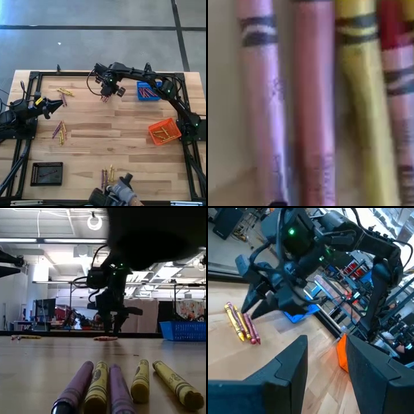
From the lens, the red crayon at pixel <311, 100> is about 0.106 meters away.
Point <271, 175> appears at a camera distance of 0.111 meters.
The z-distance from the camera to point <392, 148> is 0.112 meters.
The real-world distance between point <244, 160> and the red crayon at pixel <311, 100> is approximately 0.025 meters.
